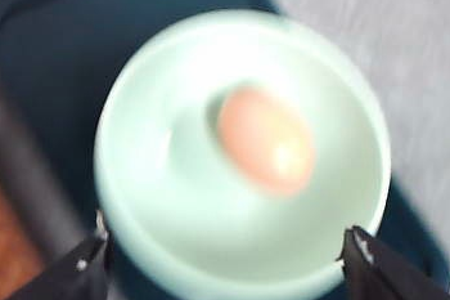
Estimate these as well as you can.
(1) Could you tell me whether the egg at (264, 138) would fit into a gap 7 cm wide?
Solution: yes
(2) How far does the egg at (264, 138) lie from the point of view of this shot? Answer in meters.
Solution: 0.322 m
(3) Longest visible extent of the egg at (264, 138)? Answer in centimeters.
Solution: 6.4 cm
